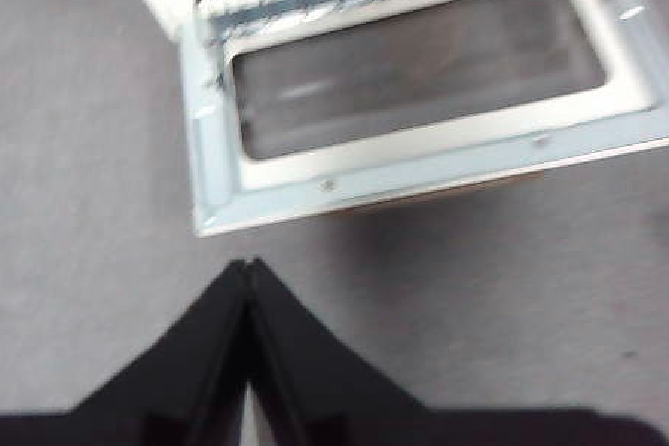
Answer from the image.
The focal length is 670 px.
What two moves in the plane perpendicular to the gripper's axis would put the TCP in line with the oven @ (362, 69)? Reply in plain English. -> Move the gripper 82mm to the right and 46mm down.
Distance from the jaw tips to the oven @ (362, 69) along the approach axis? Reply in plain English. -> Approx. 365mm.
